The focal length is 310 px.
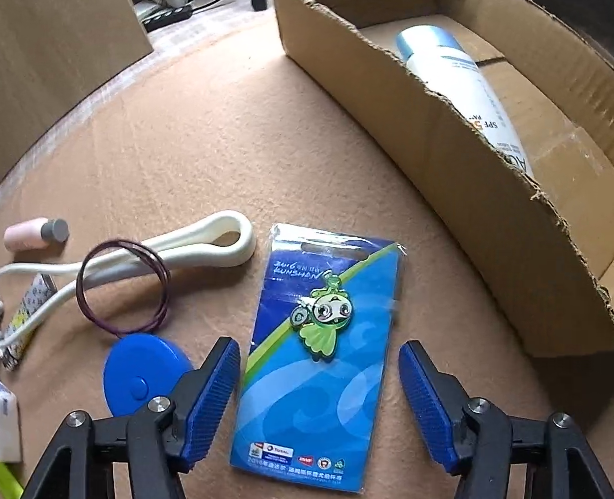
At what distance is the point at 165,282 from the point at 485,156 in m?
0.135

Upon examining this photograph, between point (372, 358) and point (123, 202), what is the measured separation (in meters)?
0.165

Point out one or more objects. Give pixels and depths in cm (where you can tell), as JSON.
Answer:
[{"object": "blue disc", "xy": [143, 378], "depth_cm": 11.2}, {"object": "purple ring", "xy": [123, 293]}, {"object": "open cardboard box", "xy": [482, 181], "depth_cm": 9.2}, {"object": "green mascot", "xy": [317, 350], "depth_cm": 11.5}, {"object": "pink tube", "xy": [35, 233]}, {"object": "white sunscreen bottle", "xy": [461, 86], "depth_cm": 12.6}]

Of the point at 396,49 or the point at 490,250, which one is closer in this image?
the point at 490,250

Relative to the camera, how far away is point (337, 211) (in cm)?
14.7

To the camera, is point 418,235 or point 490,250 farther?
point 418,235

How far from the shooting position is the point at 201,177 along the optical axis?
0.534ft

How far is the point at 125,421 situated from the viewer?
0.225 ft

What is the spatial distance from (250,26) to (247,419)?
0.973 feet

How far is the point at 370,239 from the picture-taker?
5.12 inches

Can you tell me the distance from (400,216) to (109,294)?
159 millimetres

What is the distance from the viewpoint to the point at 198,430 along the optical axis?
72 mm

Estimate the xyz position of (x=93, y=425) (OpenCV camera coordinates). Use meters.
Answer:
(-0.065, 0.052, 0.065)

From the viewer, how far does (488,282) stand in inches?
4.84

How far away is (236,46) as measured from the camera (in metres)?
0.210

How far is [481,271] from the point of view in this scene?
12.5 cm

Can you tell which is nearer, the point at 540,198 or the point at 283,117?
the point at 540,198

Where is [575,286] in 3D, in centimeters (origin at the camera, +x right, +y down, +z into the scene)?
(8.3, 1.1, 6.8)
